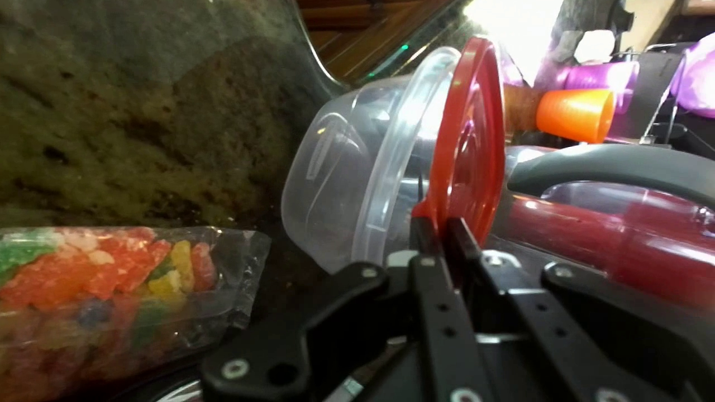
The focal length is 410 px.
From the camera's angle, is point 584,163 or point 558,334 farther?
point 584,163

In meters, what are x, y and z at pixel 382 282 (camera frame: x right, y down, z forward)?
(0.006, 0.023, 0.117)

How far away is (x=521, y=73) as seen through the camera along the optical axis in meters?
0.50

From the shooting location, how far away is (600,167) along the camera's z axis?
31.0 cm

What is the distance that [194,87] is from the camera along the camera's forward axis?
210mm

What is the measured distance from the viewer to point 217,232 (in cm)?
23.3

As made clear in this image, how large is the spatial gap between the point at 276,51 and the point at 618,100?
54.7 cm

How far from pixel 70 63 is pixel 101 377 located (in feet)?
0.47

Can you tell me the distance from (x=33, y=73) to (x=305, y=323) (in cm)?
15.4

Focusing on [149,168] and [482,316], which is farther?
[149,168]

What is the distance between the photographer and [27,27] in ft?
0.51

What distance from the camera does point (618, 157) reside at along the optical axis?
30.3 cm

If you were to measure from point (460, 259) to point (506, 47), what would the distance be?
39.3cm

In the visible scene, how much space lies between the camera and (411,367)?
86 millimetres

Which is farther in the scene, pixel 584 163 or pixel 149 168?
pixel 584 163

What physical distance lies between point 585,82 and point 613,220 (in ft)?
1.09

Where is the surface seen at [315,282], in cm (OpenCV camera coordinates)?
(-3.5, 6.2, 31.6)

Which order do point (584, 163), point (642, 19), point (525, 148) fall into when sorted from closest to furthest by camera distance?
point (584, 163) < point (525, 148) < point (642, 19)

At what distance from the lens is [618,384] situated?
72mm

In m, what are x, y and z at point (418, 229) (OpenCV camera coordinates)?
(0.022, 0.010, 0.156)

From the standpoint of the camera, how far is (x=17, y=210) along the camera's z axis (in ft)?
0.55

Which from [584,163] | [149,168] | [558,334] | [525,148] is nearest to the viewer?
[558,334]

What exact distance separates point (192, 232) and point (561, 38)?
1.900 feet
